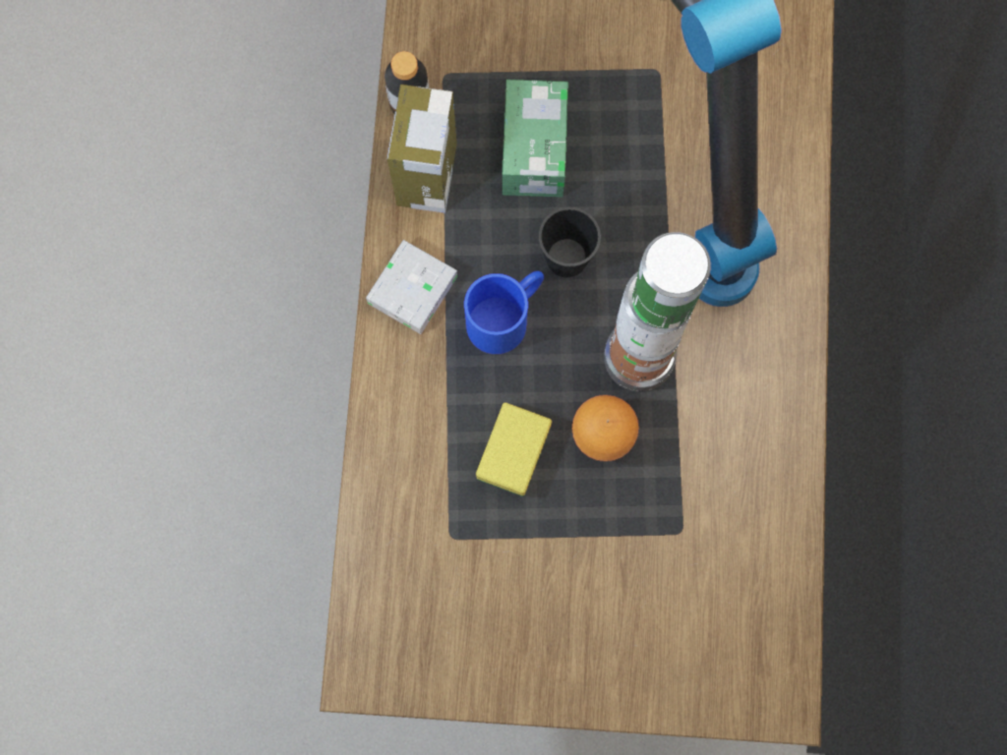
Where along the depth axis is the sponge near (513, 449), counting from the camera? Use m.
about 1.73 meters
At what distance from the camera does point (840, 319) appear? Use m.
about 2.26 meters
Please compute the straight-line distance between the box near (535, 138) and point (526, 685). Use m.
about 0.65 meters
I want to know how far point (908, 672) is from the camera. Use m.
about 1.75 meters
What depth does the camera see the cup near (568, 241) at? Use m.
about 1.82 meters
